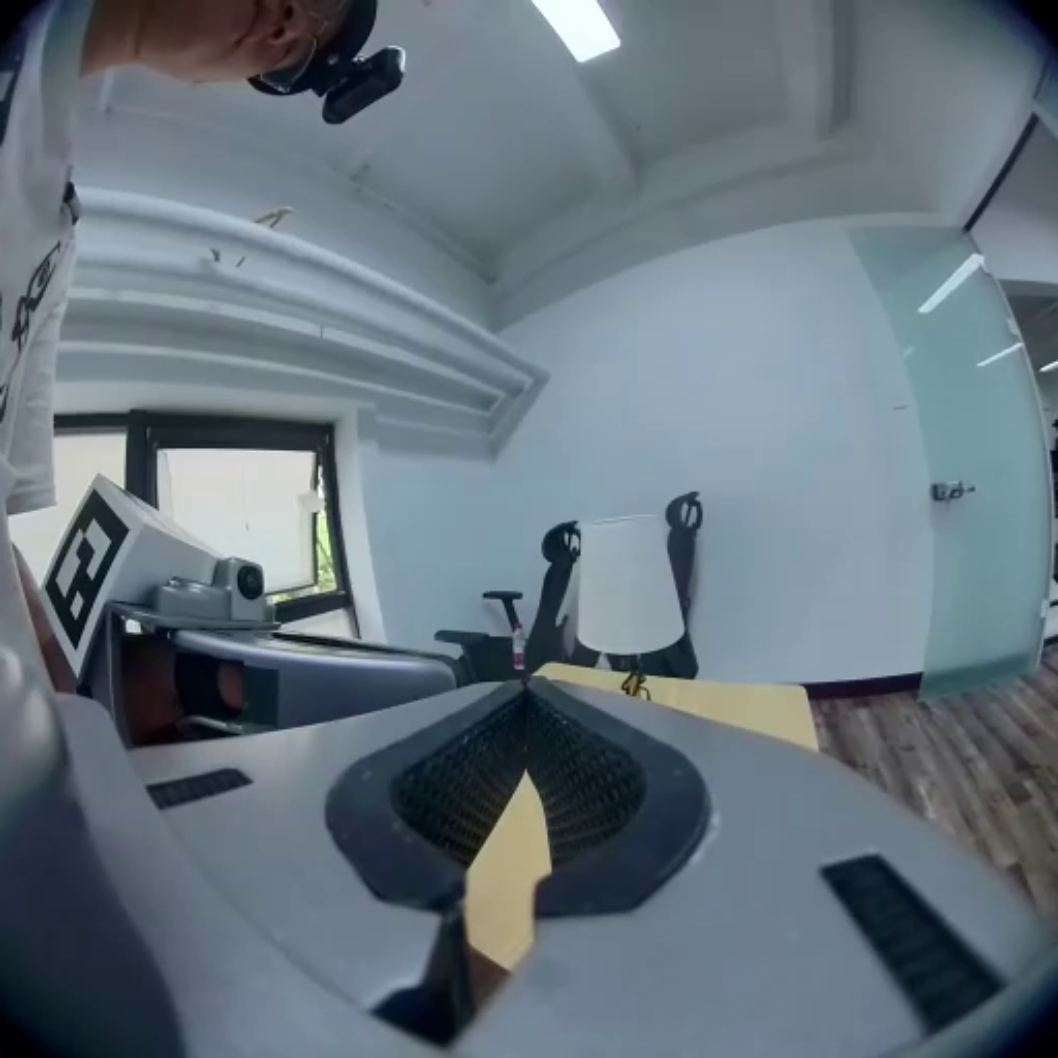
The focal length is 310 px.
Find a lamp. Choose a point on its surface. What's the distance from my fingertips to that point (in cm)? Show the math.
Where the fingertips would meet: at (506, 674), depth ≈ 10.7 cm
Lamp: at (631, 614), depth ≈ 37.9 cm
Ahead = object depth - fingertip depth = 37.9 - 10.7 = 27.2 cm
Right of the fingertips ≈ 14.1 cm
Down from the fingertips ≈ 5.7 cm
Distance = √(ahead² + right² + down²) = √(27.2² + 14.1² + 5.7²) = 31.2 cm
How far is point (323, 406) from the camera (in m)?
1.219
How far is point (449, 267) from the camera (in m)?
1.744
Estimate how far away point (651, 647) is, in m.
0.370
